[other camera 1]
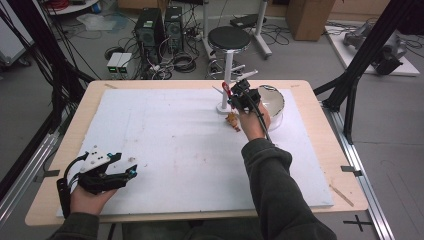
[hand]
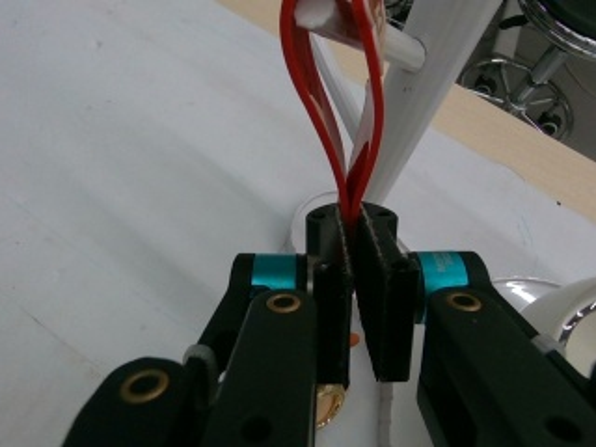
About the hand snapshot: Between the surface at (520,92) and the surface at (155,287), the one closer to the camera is the surface at (155,287).
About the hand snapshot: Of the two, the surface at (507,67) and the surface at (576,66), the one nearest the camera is the surface at (507,67).
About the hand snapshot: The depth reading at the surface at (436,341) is 6.8 centimetres.
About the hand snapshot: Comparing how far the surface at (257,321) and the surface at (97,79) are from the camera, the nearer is the surface at (257,321).
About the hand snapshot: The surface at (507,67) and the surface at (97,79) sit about 126.0 centimetres from each other.
